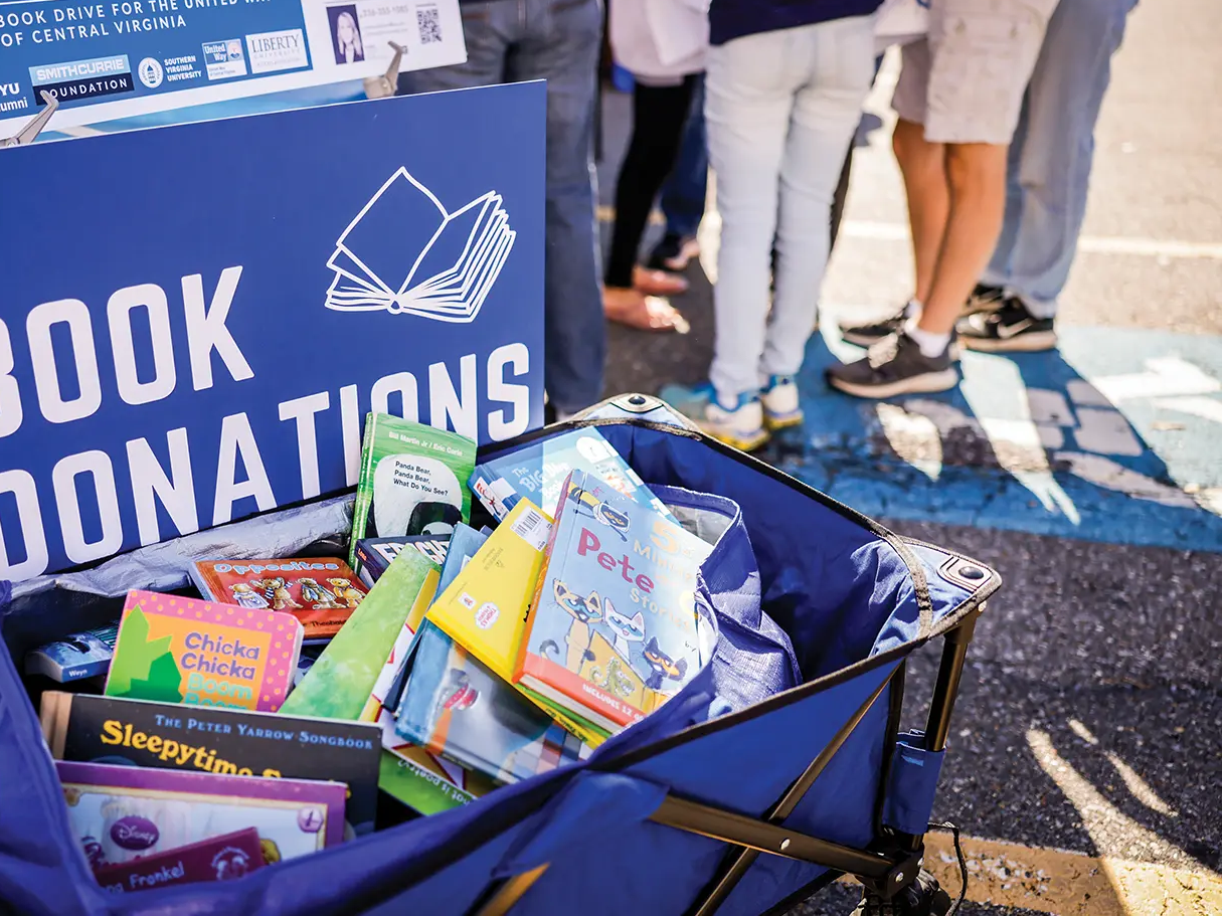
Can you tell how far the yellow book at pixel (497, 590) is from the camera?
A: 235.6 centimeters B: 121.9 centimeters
B
